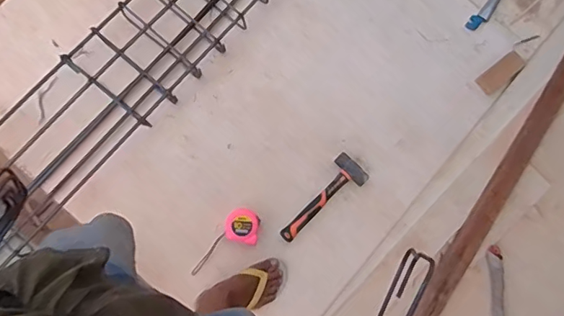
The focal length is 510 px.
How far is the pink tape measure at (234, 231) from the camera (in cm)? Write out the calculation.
Edge pixels: (239, 208), (194, 275)
Physical size ≈ 21.8 cm
Apparent size = √((239 - 194)² + (275 - 208)²) = 81 px
Depth = focal length × physical size / apparent size = 510 × 21.8 / 81 = 137.3 cm
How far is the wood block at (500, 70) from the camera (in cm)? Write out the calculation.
Edge pixels: (481, 90), (522, 57)
Physical size ≈ 16.0 cm
Apparent size = √((522 - 481)² + (90 - 57)²) = 53 px
Depth = focal length × physical size / apparent size = 510 × 16.0 / 53 = 154.0 cm
